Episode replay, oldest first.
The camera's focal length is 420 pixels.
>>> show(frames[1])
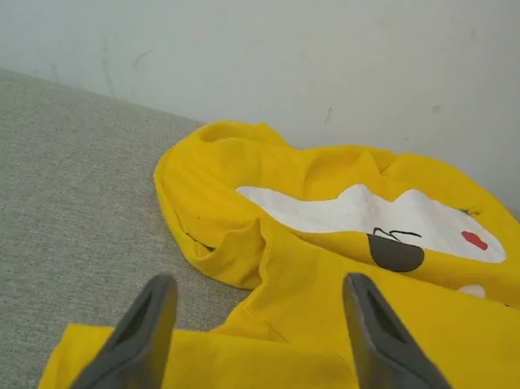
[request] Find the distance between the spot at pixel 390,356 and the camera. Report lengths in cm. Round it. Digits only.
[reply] 7
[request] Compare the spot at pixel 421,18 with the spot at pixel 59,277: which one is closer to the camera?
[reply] spot at pixel 59,277
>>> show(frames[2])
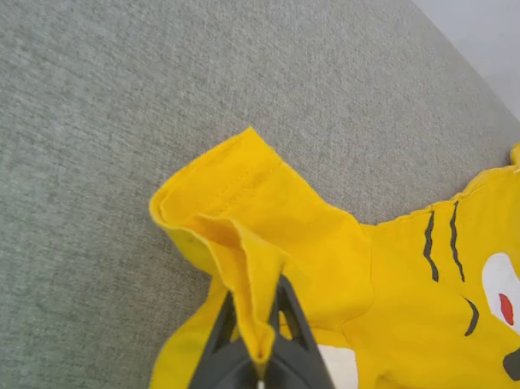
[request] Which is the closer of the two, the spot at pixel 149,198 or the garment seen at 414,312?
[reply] spot at pixel 149,198
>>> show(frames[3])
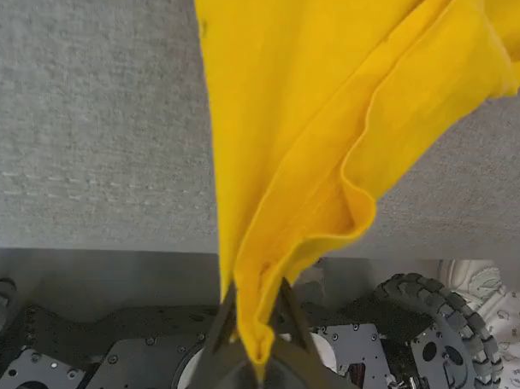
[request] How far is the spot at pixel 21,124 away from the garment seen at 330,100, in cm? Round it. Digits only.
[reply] 9
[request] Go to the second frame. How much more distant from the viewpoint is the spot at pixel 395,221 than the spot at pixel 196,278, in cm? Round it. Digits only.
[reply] 7
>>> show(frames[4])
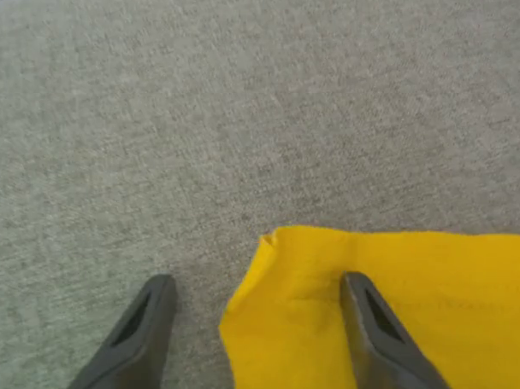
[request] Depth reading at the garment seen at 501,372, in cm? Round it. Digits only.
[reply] 10
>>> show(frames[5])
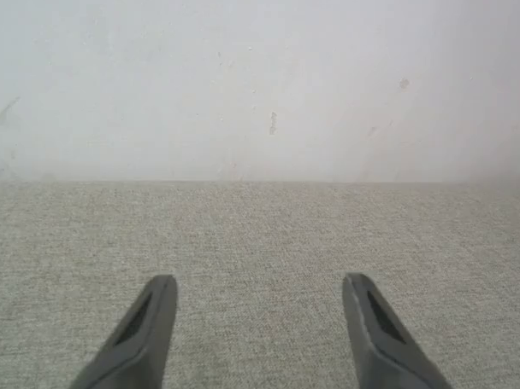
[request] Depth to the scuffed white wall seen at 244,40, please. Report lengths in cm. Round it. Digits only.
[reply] 36
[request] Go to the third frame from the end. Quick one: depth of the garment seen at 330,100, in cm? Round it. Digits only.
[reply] 14
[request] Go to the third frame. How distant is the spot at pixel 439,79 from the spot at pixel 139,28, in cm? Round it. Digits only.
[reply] 10
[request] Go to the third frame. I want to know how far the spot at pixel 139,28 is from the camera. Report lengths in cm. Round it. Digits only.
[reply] 12
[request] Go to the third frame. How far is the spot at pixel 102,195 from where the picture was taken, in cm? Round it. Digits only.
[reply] 15
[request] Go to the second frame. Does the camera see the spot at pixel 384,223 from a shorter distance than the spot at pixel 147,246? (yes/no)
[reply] no
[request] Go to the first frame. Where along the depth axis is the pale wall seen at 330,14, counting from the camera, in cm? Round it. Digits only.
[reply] 46
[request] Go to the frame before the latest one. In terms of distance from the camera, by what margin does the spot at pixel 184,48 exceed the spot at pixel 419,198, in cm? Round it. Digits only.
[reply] 3
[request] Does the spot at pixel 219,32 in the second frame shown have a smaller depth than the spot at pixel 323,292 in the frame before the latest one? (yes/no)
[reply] no
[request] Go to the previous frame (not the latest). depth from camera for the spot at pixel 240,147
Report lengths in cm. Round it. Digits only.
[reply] 13
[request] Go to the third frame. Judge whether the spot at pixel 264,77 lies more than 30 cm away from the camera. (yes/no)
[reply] no
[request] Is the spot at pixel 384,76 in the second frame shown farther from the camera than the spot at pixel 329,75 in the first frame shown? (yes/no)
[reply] no
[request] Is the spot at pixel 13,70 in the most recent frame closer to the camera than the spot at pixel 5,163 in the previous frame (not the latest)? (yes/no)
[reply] no
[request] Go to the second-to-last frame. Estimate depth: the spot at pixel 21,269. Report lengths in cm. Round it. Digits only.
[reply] 11
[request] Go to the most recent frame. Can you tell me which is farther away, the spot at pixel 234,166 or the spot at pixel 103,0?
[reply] spot at pixel 234,166
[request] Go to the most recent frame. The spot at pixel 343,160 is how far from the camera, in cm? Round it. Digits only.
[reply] 45
